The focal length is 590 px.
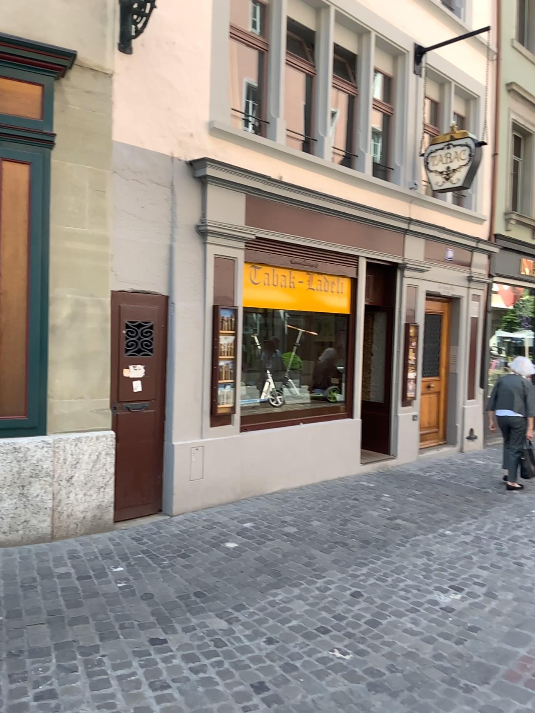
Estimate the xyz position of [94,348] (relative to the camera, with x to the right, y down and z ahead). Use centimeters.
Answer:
(-136, -5, 466)

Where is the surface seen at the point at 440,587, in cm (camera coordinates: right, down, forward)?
(114, 155, 395)

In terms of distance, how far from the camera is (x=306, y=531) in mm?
4875

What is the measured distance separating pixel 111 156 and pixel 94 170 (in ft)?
0.70

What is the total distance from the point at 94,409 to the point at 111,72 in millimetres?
2657

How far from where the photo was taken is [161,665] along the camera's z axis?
113 inches

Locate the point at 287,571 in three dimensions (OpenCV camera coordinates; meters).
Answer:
(0.13, 1.49, 4.08)

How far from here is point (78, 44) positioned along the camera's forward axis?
450 cm

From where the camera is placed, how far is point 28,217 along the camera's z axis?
14.1 ft

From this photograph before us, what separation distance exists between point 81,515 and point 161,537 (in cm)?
64

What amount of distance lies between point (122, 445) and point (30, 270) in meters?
1.56

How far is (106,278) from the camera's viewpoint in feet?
15.4

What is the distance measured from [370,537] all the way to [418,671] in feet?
6.11

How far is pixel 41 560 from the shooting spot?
405cm

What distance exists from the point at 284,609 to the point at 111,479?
6.13 ft

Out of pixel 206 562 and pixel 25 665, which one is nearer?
pixel 25 665

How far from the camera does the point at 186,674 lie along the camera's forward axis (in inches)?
111

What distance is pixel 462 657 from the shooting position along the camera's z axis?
311 cm

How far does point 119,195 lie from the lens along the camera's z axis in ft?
15.8
